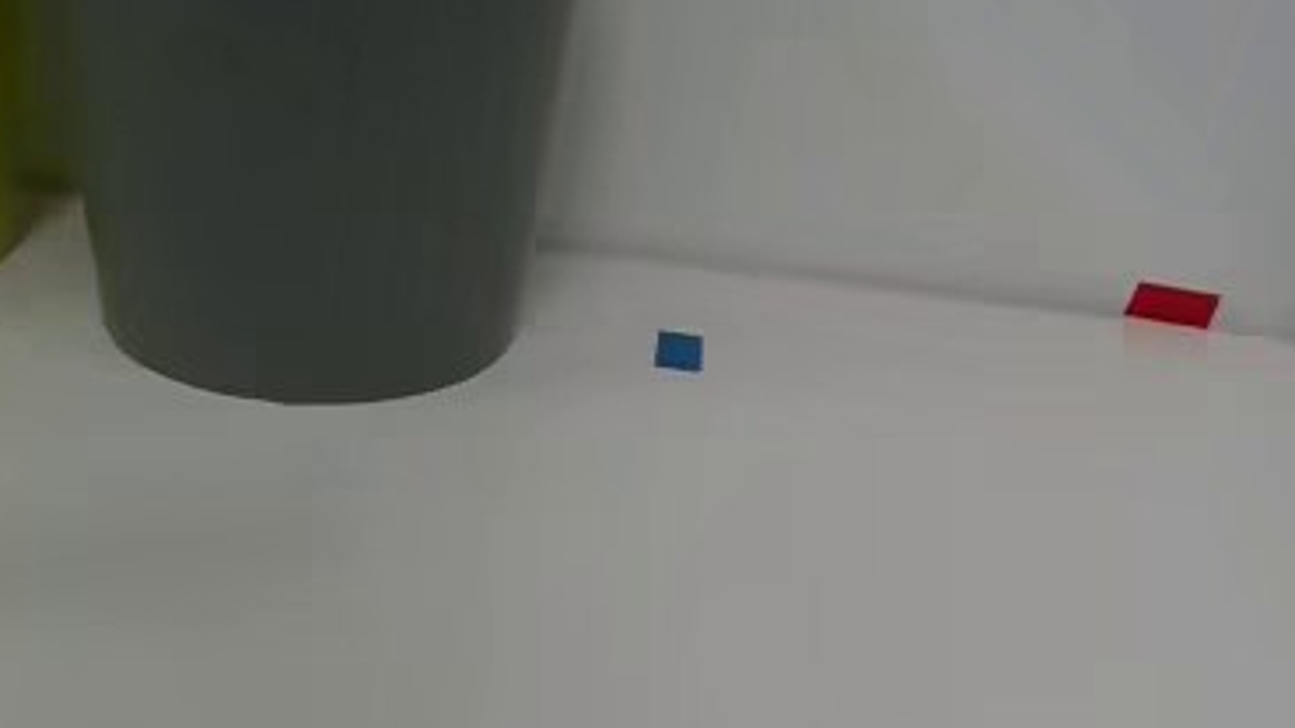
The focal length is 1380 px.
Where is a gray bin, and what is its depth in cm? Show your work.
Position in the image: (309, 29)
Opposite edges: (38, 1), (553, 79)
Apparent size = √((553 − 38)² + (79 − 1)²) = 521 px
True size ≈ 17.4 cm
Depth = focal length × true size ÷ apparent size = 1380 × 17.4 ÷ 521 = 46.1 cm
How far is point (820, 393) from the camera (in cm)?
56.2
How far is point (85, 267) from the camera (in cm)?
57.1
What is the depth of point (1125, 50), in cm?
63.0
